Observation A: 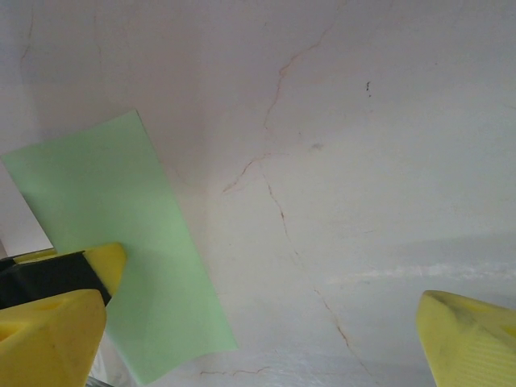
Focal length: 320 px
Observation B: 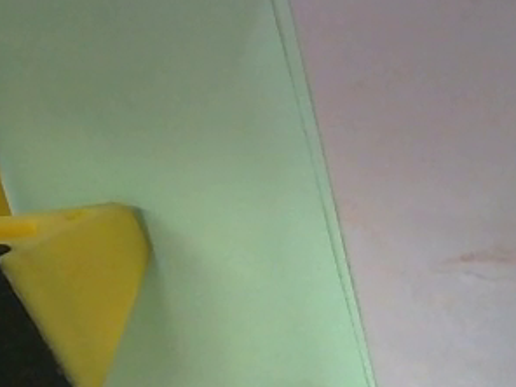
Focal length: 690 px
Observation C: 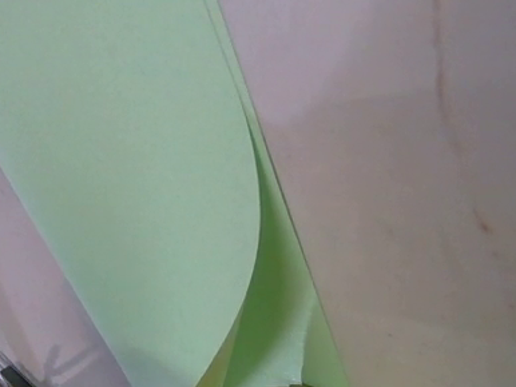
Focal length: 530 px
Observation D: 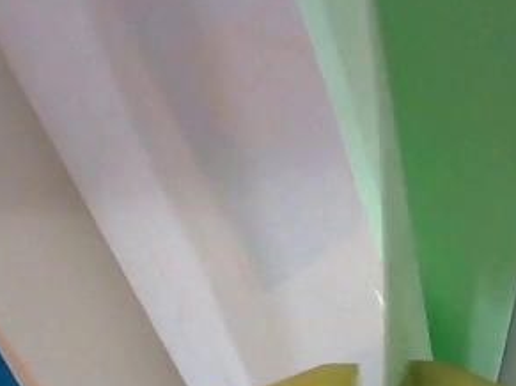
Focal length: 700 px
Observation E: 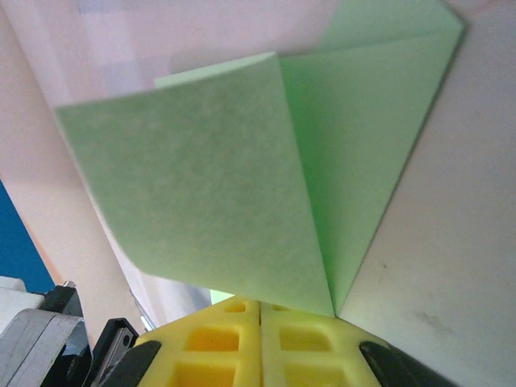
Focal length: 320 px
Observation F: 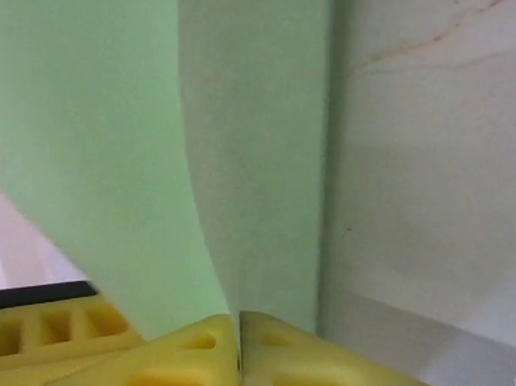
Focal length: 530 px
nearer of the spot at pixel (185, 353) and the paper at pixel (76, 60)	The spot at pixel (185, 353)
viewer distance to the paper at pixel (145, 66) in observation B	14.3 centimetres
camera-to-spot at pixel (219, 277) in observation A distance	23.0 centimetres
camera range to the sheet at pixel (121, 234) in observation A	25.7 centimetres
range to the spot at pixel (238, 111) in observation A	17.7 centimetres
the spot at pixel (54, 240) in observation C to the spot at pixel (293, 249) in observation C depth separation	9.3 centimetres
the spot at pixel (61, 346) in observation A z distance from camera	7.6 centimetres
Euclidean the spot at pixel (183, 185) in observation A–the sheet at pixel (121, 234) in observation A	7.8 centimetres
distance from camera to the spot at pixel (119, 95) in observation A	24.0 centimetres
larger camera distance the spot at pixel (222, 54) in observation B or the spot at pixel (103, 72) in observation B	The spot at pixel (103, 72) in observation B
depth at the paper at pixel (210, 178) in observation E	5.6 centimetres
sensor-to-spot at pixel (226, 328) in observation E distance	7.1 centimetres
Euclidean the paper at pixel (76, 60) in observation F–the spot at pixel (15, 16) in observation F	1.9 centimetres
